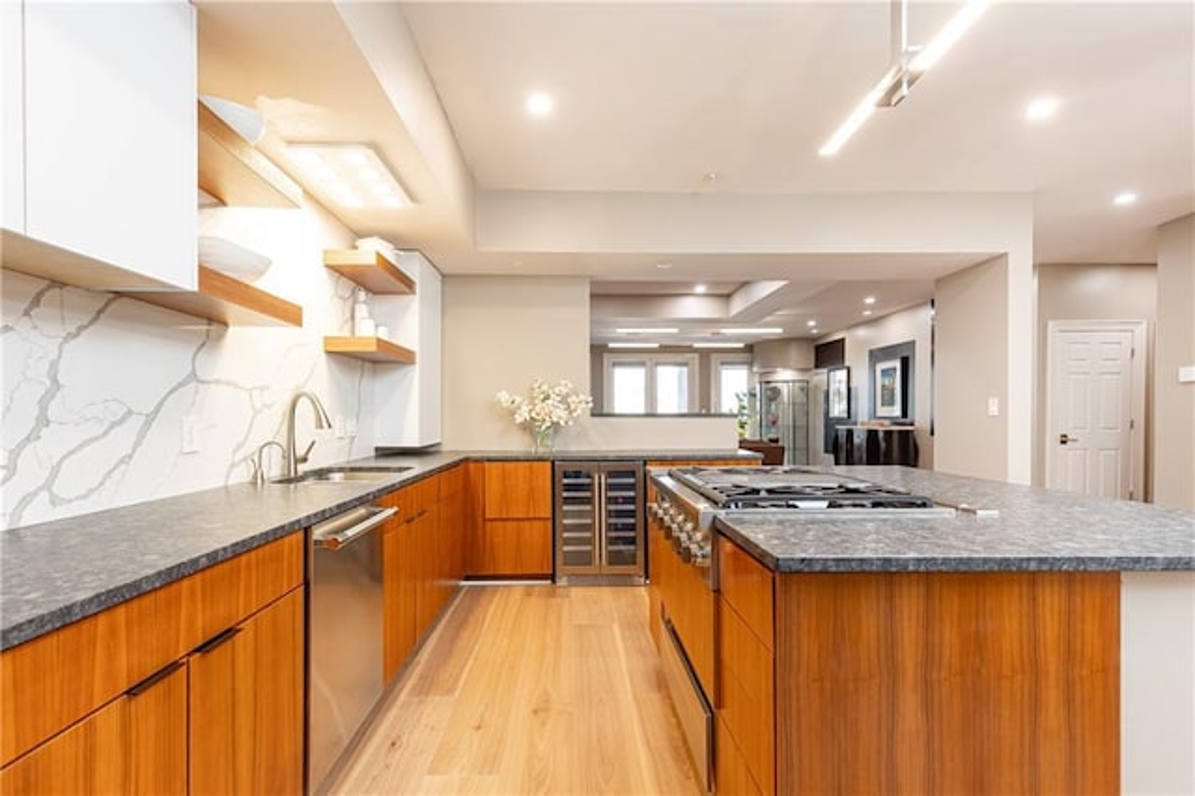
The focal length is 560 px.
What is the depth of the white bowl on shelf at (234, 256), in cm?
166.9
